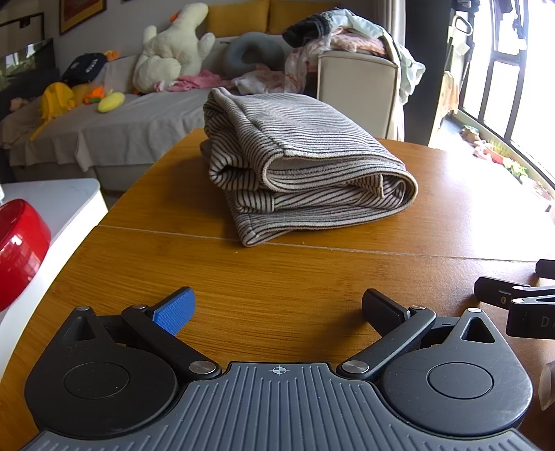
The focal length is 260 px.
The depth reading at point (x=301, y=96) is 0.272 metres.
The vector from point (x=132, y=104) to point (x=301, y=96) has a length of 1.107 metres.
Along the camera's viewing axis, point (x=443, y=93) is 1.196 metres out.
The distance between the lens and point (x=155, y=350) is 0.070 metres.
